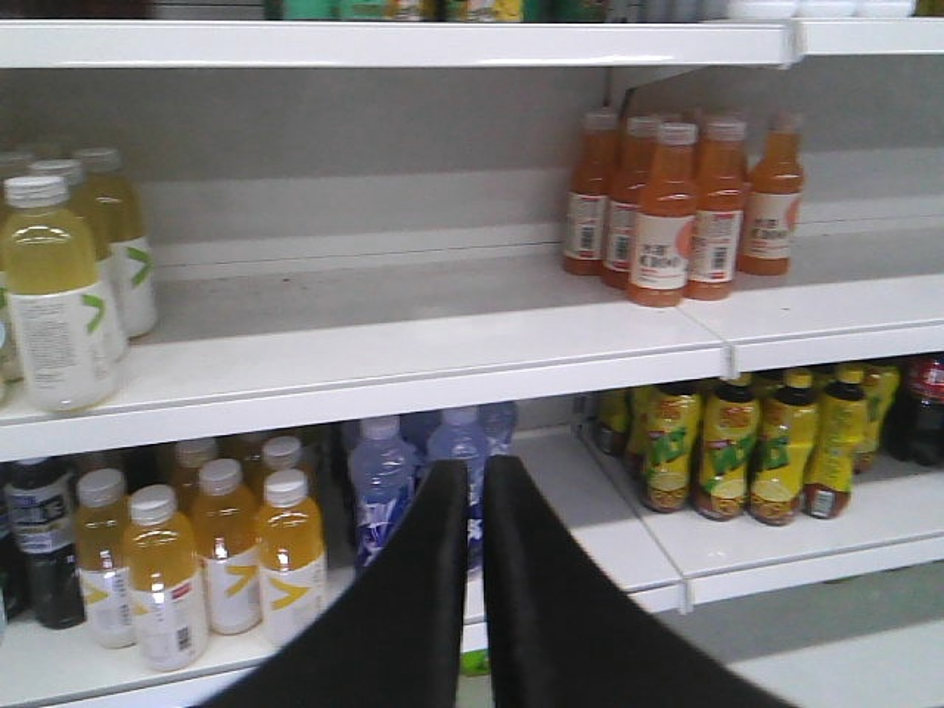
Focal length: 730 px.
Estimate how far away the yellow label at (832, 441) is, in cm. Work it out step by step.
Actual size ≈ 4.8 cm
Endpoints: (818, 439), (857, 446)
Apparent size = √((857 - 818)² + (446 - 439)²) = 40 px
Distance from the camera = focal length · actual size / apparent size = 730 · 4.8 / 40 = 87.6 cm
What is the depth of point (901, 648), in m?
1.083
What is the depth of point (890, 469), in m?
1.051
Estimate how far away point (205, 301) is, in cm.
82.6
